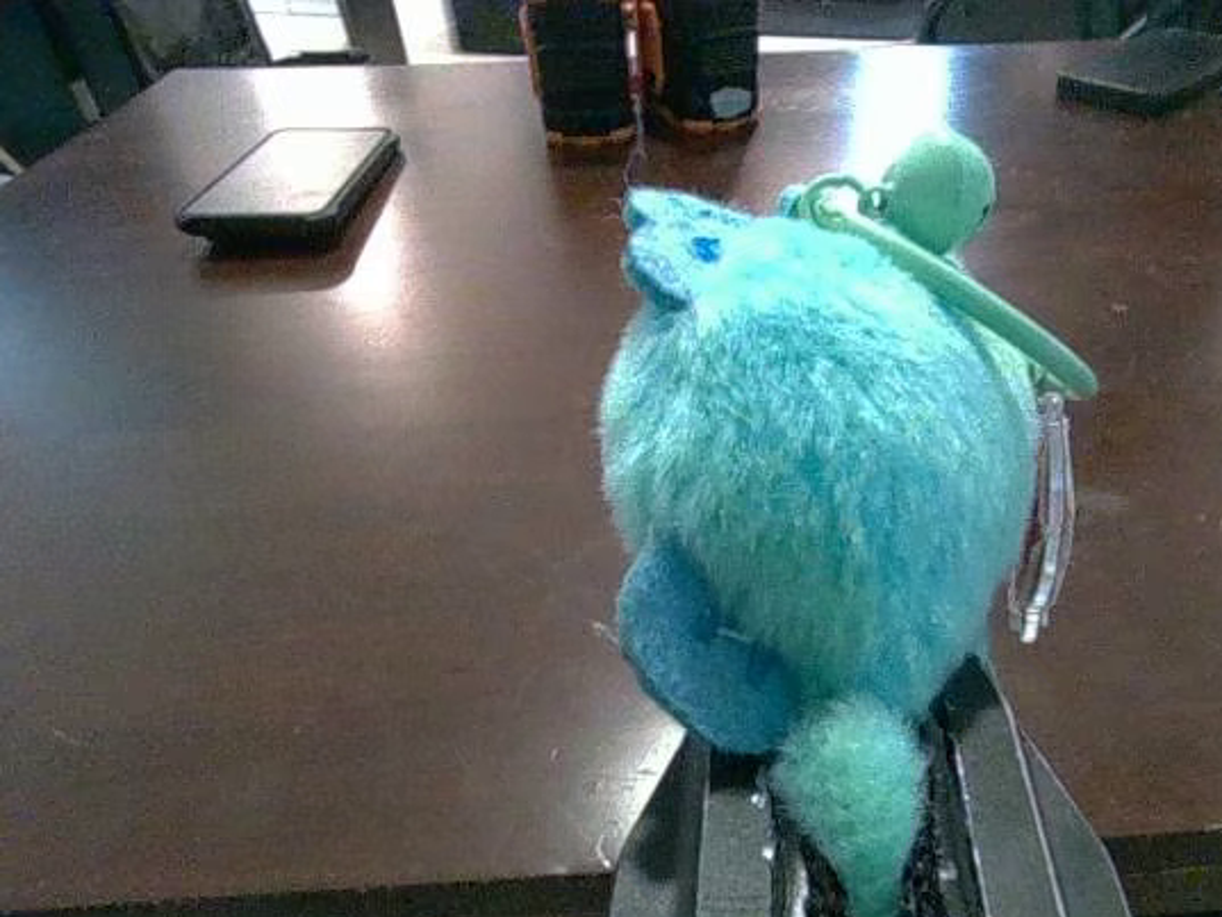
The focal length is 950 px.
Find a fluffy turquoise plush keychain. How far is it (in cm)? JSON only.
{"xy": [822, 392], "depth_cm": 7.3}
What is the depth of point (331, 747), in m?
0.222
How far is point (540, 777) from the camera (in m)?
0.214
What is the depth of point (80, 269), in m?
0.444
